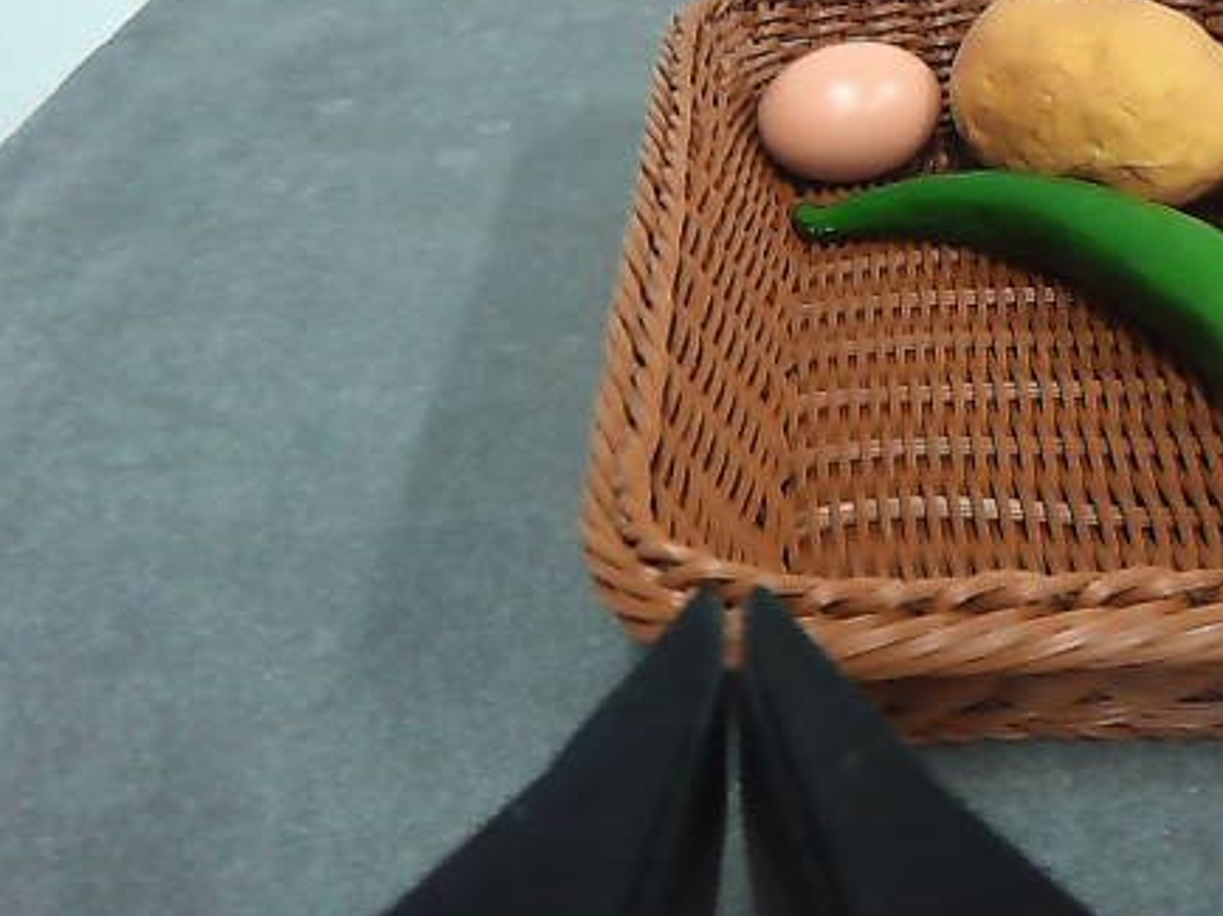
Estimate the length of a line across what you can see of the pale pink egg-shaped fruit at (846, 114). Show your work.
True size: about 5.6 cm
Edges: (759, 114), (939, 114)
Size in pixels = 939 - 759 = 180 px
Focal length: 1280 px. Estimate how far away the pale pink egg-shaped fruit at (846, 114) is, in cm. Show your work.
Depth = focal length * true size / size in pixels = 1280 * 5.6 / 180 = 39.8 cm
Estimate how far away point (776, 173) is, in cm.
40.7
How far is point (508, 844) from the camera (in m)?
0.079
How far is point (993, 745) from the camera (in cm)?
24.6
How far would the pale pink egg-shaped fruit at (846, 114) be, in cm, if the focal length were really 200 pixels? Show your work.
Depth = focal length * true size / size in pixels = 200 * 5.6 / 180 = 6.2 cm
